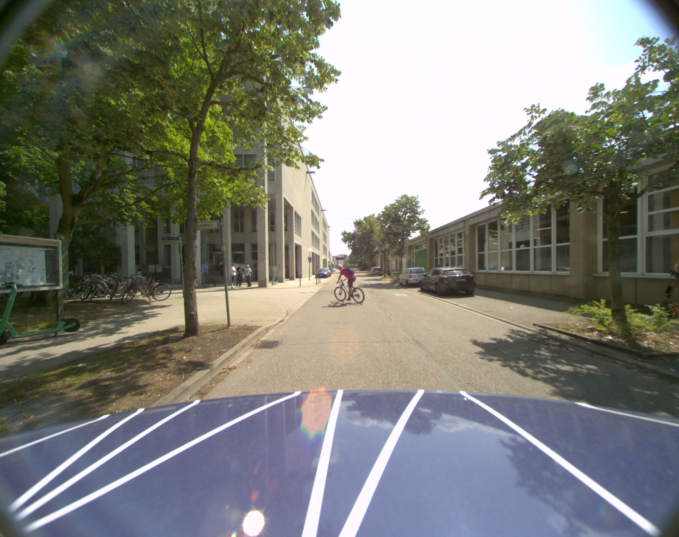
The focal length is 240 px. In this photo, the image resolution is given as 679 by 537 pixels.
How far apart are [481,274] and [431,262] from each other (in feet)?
27.9

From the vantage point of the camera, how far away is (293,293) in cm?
1605

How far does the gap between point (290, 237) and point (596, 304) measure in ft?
86.7

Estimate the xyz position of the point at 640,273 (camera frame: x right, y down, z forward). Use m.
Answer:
(8.98, 0.08, 7.16)

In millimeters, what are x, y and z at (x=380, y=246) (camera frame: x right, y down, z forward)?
(5152, -3155, 30866)

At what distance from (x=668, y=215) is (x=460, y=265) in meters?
12.2

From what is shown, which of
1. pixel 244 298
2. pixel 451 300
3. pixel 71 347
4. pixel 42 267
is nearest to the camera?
pixel 71 347

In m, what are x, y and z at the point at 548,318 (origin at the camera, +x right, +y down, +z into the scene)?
(6.21, 1.43, 7.13)

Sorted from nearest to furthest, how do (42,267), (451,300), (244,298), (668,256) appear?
1. (42,267)
2. (668,256)
3. (451,300)
4. (244,298)

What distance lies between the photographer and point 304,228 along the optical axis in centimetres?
3606

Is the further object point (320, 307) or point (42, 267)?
point (320, 307)

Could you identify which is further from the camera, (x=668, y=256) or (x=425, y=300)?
(x=425, y=300)

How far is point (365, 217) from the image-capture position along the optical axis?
77909mm

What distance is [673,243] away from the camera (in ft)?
21.4

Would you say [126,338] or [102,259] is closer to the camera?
[126,338]

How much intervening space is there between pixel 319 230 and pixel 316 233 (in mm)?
7809

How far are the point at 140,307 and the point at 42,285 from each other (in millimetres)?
4096

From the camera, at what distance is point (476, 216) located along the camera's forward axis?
14.9 meters

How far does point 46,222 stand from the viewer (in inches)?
855

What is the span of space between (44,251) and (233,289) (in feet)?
39.5

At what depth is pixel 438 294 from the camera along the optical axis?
1234 cm

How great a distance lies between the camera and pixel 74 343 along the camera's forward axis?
5103 mm

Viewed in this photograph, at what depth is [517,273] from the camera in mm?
12436
